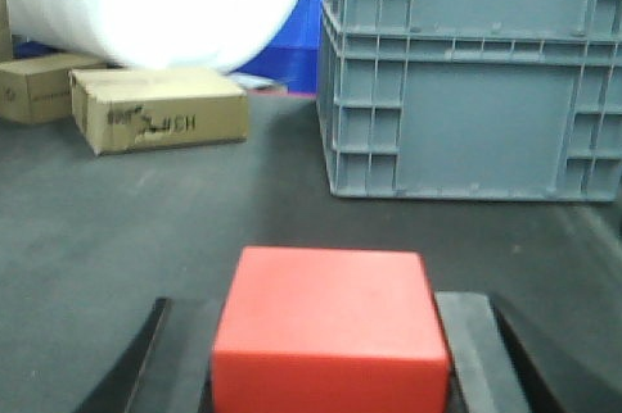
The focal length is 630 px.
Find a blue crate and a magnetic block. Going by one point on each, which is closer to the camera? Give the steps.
Blue crate: pixel (287, 60), depth: about 166.8 cm
Magnetic block: pixel (329, 358), depth: about 9.2 cm
Compare the depths: 9.2 < 166.8
Closer to the camera: magnetic block
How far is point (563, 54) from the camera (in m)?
0.789
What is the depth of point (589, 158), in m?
0.833
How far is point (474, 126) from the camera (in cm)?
82.4
